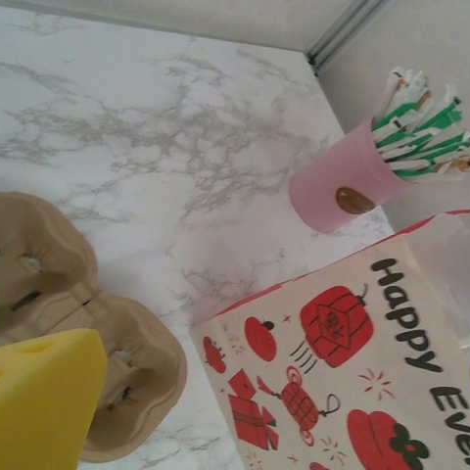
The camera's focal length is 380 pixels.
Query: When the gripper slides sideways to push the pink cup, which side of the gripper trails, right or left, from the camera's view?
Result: Left
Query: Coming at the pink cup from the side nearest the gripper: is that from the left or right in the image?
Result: Left
